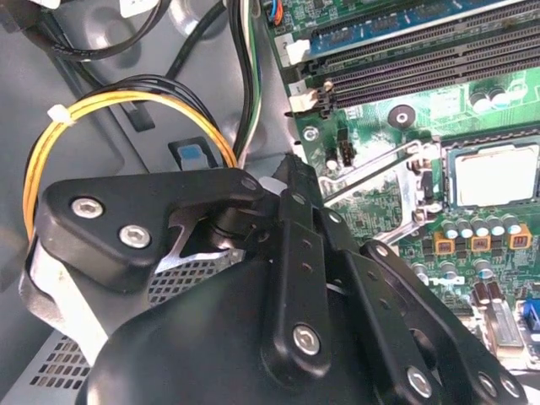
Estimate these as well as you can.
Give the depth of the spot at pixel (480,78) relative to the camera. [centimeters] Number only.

13.2

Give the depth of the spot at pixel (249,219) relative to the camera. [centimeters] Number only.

11.2

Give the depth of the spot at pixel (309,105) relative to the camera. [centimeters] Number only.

14.1

